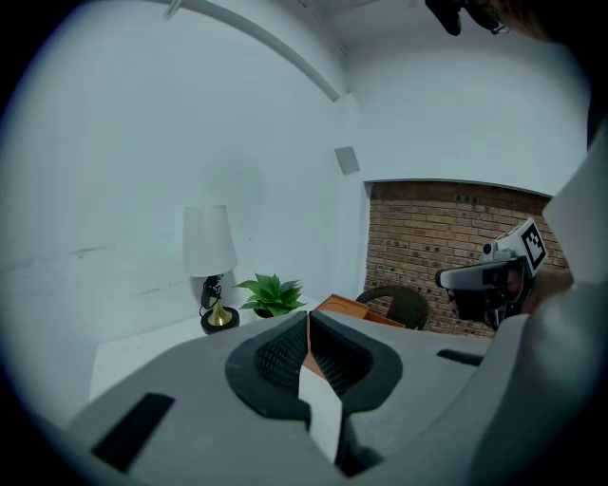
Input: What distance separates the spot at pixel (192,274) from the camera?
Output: 29.7 cm or so.
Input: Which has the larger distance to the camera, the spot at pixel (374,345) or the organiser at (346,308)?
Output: The more distant is the organiser at (346,308).
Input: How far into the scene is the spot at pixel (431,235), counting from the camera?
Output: 90.8 cm, roughly.
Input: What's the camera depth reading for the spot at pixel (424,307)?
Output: The spot at pixel (424,307) sits about 64.6 cm away.
